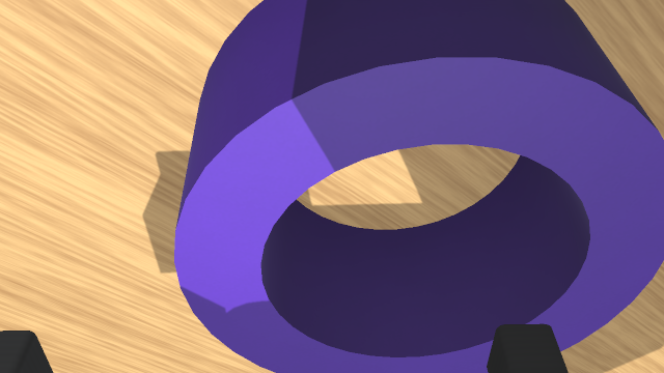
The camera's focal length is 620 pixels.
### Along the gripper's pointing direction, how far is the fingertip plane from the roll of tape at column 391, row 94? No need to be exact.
0.03m

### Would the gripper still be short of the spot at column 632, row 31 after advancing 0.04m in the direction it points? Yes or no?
Yes

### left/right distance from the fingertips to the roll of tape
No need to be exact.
Right by 0.02m

